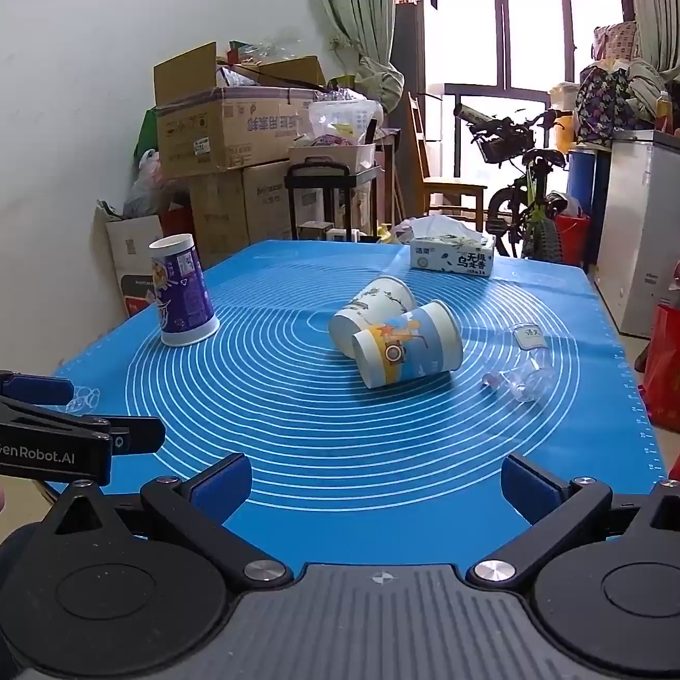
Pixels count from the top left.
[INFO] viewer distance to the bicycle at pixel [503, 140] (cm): 136.9
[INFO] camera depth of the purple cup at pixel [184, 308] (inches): 16.3
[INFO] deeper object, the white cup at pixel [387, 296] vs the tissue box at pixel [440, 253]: tissue box
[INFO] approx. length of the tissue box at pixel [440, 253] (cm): 13.5
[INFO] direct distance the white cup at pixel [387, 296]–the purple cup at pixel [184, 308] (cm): 24.0
